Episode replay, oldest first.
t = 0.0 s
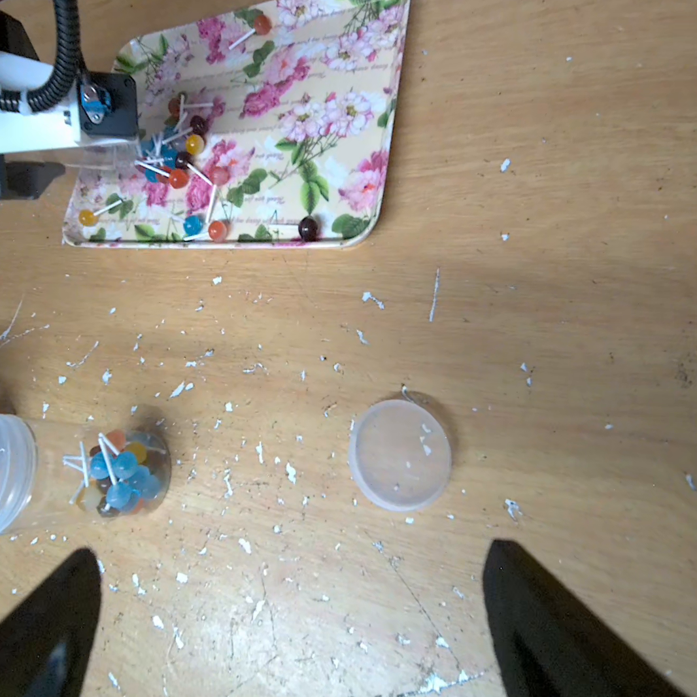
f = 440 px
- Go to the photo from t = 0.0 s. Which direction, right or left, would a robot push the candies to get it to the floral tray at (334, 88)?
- right
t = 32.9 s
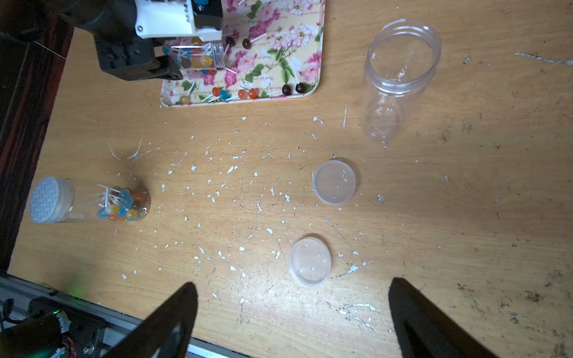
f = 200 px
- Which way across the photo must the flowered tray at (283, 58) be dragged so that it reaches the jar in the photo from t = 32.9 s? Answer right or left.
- right
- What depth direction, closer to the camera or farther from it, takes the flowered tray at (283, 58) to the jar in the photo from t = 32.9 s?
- closer
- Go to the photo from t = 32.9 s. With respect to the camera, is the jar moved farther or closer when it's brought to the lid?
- farther
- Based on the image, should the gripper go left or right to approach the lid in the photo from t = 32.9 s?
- right
